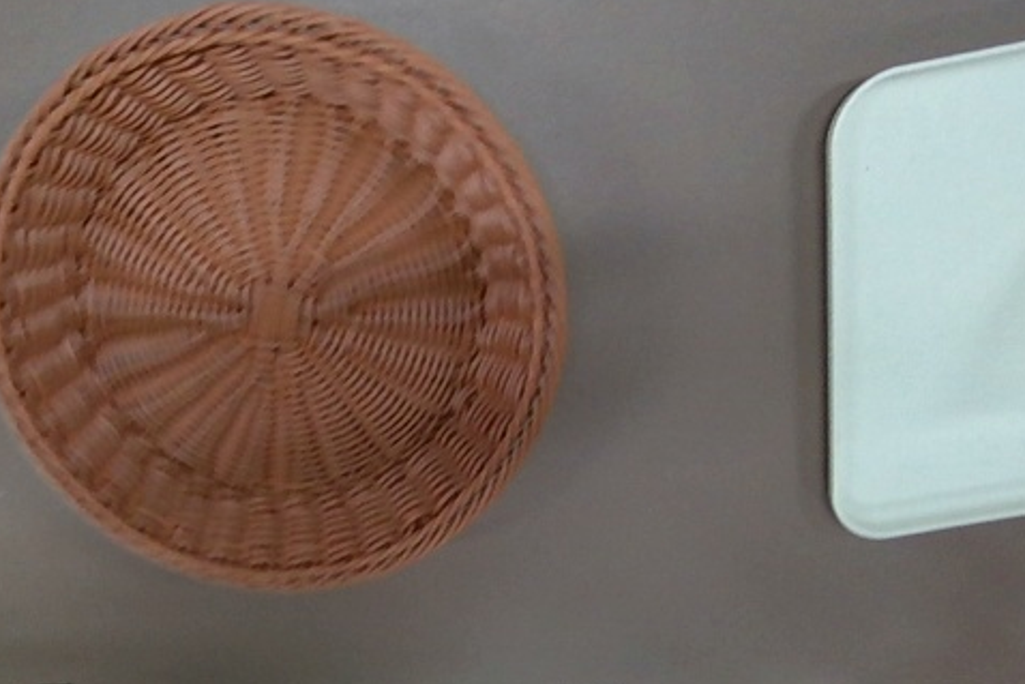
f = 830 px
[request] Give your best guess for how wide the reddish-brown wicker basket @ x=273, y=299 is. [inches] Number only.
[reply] 11.3
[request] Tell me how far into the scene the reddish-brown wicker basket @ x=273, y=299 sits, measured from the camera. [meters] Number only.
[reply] 0.445
